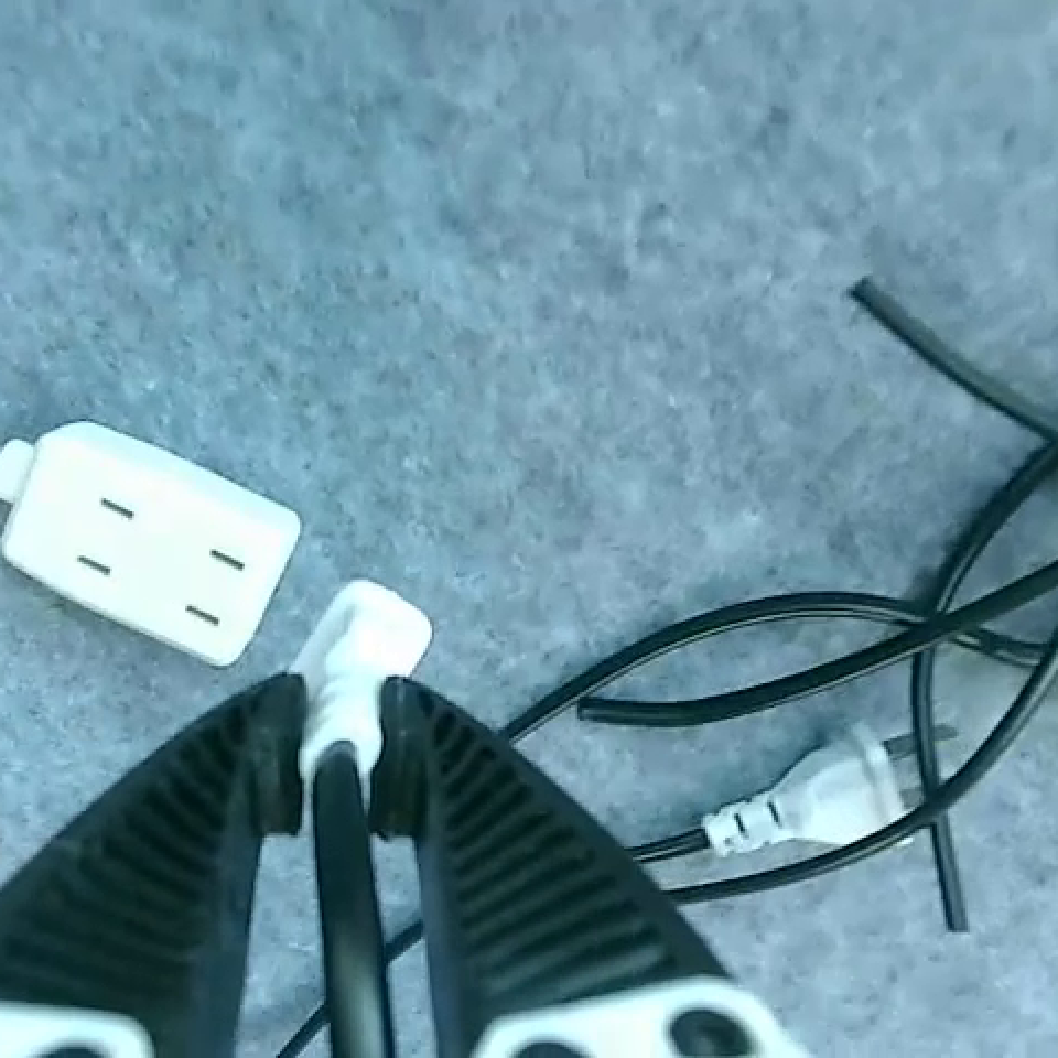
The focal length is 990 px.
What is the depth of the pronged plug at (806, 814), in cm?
20.0
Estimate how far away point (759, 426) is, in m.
0.189
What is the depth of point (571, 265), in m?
0.183
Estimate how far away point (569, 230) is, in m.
0.181
